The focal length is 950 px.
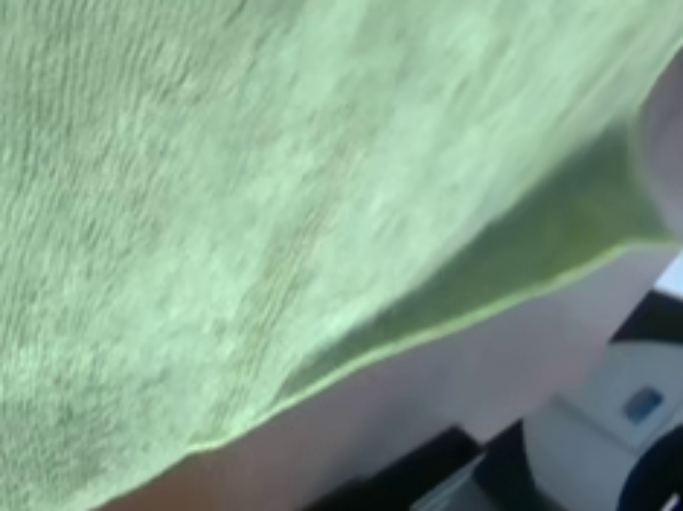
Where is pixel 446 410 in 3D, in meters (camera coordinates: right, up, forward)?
(0.050, -0.078, 0.489)

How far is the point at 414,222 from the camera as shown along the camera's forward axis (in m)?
0.26

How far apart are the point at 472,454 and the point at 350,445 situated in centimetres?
18.7

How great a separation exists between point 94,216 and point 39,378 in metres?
0.03

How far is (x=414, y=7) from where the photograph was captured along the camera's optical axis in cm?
18.8

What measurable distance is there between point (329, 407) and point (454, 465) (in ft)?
0.74

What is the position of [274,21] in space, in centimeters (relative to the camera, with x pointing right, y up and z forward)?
(-1.1, 3.6, 15.3)

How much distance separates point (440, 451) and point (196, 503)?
26.4 cm

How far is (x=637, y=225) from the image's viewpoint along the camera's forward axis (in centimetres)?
33.3

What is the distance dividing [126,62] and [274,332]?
103 mm

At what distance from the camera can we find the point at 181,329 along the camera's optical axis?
0.624 ft

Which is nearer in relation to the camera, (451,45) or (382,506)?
(451,45)

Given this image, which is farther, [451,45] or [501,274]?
[501,274]

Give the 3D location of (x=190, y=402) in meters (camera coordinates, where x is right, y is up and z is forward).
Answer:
(-0.033, -0.032, 0.206)

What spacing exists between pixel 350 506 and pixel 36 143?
342mm

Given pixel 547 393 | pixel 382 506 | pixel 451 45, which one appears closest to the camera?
pixel 451 45

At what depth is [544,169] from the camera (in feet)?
1.08

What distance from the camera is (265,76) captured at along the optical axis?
0.16m

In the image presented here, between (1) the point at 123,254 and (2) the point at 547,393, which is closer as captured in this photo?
(1) the point at 123,254

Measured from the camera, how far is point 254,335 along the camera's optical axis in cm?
21.6

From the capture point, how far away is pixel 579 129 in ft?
1.07

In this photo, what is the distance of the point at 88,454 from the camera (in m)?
0.17

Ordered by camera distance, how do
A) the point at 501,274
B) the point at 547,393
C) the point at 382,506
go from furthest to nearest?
the point at 547,393 > the point at 382,506 > the point at 501,274
